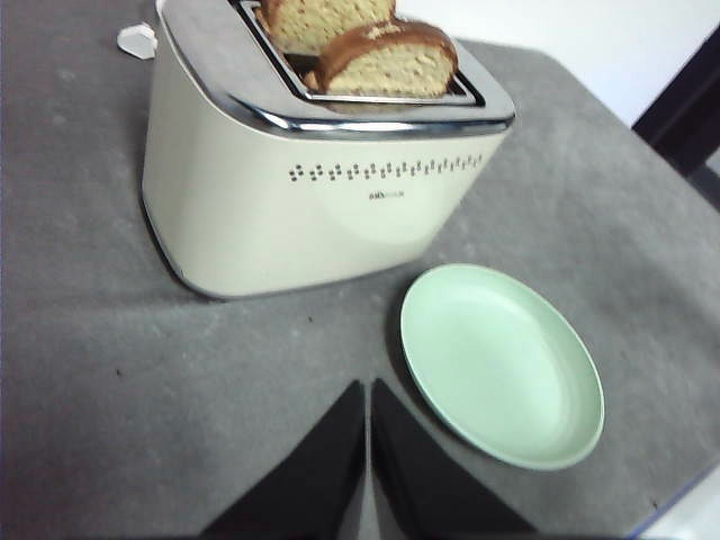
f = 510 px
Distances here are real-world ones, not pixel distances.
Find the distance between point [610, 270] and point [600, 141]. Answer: 38.0 cm
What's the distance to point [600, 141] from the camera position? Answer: 93.6 cm
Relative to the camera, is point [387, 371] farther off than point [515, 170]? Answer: No
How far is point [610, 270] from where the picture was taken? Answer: 65.9 cm
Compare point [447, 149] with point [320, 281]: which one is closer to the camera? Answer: Point [447, 149]
